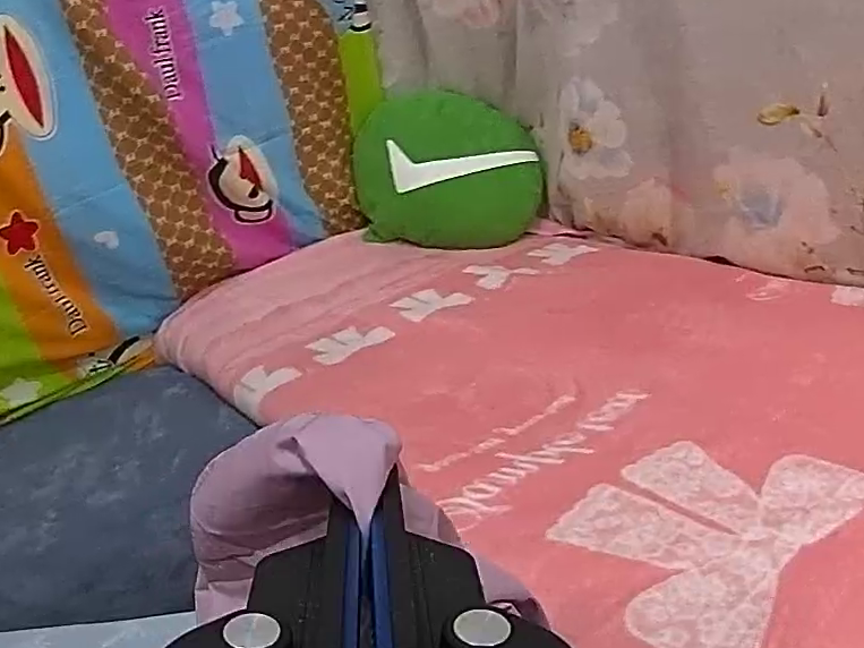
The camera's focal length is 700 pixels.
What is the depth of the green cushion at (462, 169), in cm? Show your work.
Physical span ≈ 34.7 cm
Endpoints: (354, 169), (542, 169)
Span in pixels = 542 - 354 = 188 px
Distance from the camera = focal length · physical span / span in pixels = 700 · 34.7 / 188 = 129.2 cm
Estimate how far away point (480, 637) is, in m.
0.08
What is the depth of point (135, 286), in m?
1.10
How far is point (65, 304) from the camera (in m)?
1.02
